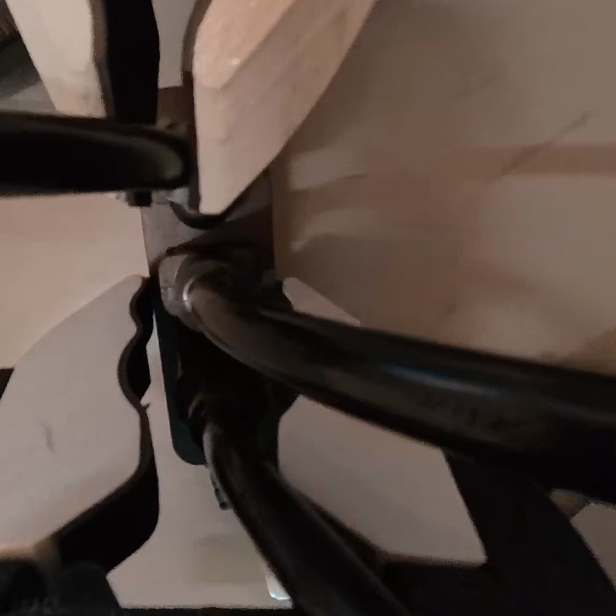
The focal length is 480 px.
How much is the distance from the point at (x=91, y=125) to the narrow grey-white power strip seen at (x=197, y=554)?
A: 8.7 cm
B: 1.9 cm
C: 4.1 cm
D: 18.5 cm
D: 18.5 cm
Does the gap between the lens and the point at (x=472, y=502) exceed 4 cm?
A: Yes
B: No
A: Yes
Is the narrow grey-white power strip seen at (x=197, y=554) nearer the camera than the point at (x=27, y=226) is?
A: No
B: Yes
A: No
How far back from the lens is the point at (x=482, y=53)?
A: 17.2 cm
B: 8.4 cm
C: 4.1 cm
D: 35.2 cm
A: 17.2 cm
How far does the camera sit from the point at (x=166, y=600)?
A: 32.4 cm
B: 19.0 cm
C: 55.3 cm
B: 19.0 cm
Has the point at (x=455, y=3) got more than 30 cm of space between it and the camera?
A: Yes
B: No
B: No
